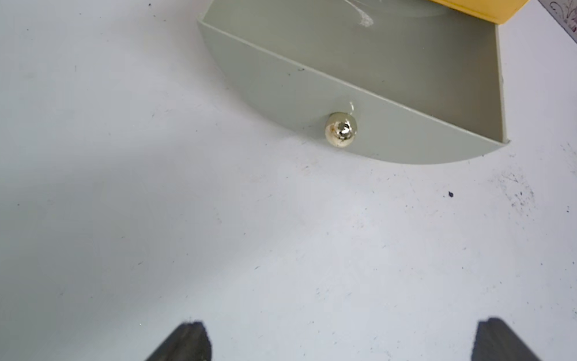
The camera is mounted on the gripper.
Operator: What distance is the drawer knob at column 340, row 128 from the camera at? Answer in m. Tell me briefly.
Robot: The drawer knob at column 340, row 128 has a depth from the camera of 0.263 metres.
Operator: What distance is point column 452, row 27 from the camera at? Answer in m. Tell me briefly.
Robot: Point column 452, row 27 has a depth from the camera of 0.330 metres.
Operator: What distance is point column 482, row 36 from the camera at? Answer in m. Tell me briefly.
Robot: Point column 482, row 36 has a depth from the camera of 0.302 metres.
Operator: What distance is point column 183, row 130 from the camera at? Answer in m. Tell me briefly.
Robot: Point column 183, row 130 has a depth from the camera of 0.312 metres.
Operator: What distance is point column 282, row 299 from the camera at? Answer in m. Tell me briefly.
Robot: Point column 282, row 299 has a depth from the camera of 0.280 metres.
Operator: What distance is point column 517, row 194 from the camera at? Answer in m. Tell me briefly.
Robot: Point column 517, row 194 has a depth from the camera of 0.349 metres.
